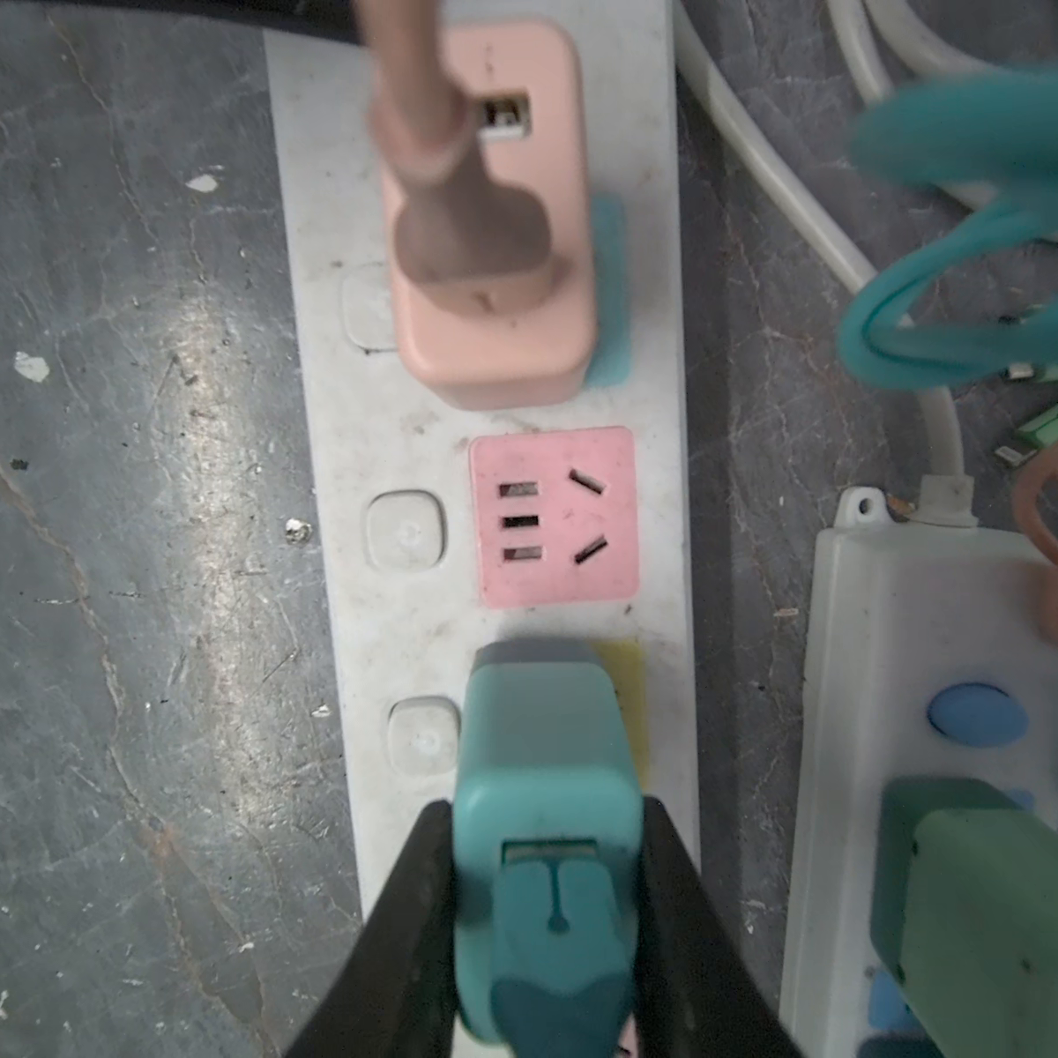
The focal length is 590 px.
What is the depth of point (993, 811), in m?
0.12
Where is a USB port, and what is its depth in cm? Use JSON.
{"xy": [504, 112], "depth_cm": 7.4}
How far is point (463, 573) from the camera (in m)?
0.12
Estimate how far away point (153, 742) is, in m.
0.16
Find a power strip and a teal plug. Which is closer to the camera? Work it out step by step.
Power strip: pixel (387, 438), depth ≈ 12.2 cm
Teal plug: pixel (546, 780), depth ≈ 7.7 cm
Compare the depths: 7.7 < 12.2
Answer: teal plug
